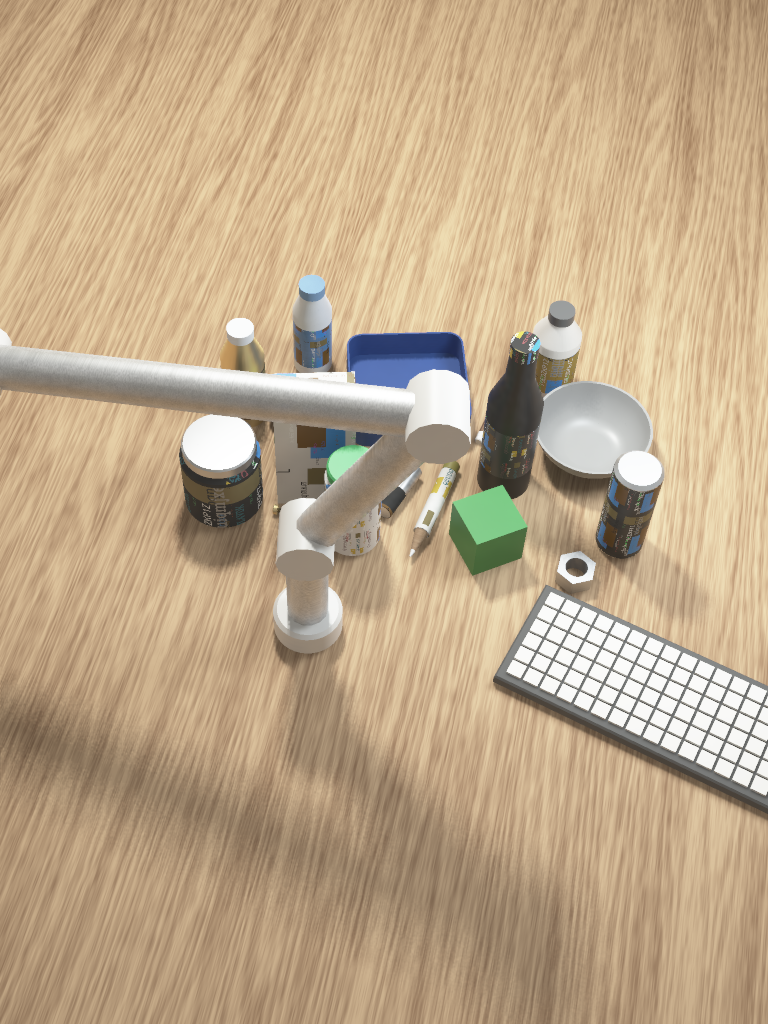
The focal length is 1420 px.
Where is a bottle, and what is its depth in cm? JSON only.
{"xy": [512, 421], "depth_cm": 149.6}
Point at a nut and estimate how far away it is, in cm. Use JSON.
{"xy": [571, 580], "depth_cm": 152.4}
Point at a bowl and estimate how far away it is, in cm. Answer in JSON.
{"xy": [592, 427], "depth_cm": 166.9}
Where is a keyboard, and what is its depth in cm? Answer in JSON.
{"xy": [643, 693], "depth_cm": 145.1}
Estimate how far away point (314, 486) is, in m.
1.57
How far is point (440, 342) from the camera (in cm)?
171.7
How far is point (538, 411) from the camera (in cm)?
150.2
